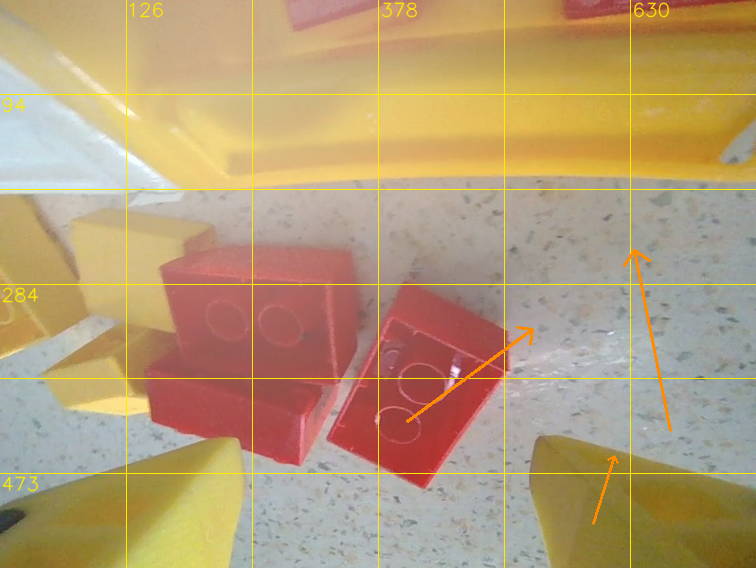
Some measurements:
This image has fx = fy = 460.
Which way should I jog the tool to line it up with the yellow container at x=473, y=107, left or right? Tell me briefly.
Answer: My answer: right.
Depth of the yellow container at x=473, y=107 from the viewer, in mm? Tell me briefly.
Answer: About 72 mm from the camera.
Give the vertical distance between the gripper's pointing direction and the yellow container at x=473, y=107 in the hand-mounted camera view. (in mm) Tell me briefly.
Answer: Roughly 66 mm up.
